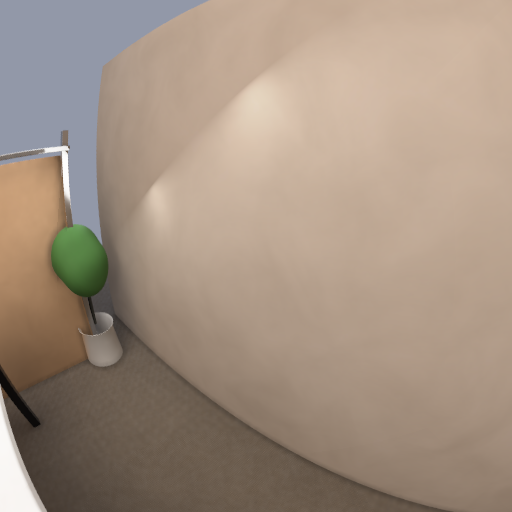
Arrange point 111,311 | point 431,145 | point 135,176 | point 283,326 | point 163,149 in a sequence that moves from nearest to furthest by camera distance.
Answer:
point 431,145 < point 283,326 < point 163,149 < point 135,176 < point 111,311

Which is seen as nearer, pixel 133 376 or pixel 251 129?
pixel 251 129

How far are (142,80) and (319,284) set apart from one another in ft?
4.061

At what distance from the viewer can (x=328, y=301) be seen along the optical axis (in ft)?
2.356

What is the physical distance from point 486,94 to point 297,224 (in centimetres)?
62.5

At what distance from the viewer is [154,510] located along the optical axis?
652mm

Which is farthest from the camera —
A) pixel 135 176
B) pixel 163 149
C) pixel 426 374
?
pixel 135 176

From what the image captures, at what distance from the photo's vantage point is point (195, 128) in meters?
0.842

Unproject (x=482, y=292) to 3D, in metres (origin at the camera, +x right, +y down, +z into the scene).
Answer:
(0.553, 0.089, 0.442)

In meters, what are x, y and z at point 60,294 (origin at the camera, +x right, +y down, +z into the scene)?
(-1.172, 0.231, 1.197)

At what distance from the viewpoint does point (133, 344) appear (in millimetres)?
1671

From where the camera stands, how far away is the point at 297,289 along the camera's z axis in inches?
30.42

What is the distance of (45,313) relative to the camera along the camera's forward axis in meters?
1.125

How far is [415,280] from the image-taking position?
1.803 feet

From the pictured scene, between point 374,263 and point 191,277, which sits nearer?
point 374,263

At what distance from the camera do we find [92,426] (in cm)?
98.2

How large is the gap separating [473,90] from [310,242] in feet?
1.975

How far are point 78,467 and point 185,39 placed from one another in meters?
2.038

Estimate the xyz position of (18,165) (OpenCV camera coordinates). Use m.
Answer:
(-1.178, -0.449, 0.809)

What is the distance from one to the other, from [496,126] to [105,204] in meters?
1.950

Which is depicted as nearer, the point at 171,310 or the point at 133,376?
the point at 171,310

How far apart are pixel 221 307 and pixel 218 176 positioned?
51.5cm

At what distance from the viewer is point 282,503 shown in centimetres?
76.5
